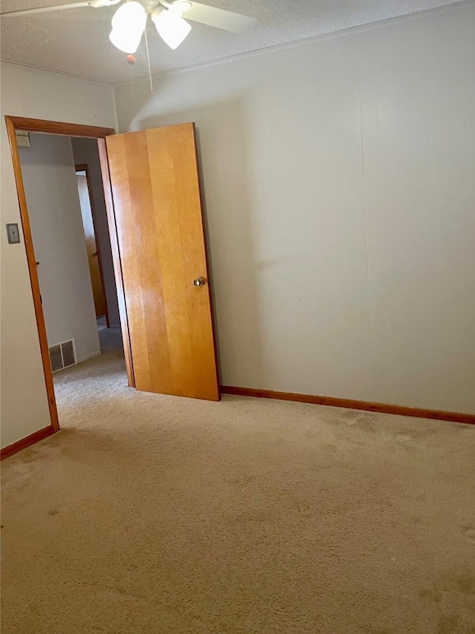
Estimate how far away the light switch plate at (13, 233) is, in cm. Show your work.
Edge pixels: (11, 223), (14, 244)
Real size ≈ 13.3 cm
Size in the image = √((14 - 11)² + (244 - 223)²) = 21 px
Focal length ≈ 490 px
Depth = focal length · real size / size in the image = 490 · 13.3 / 21 = 310.3 cm
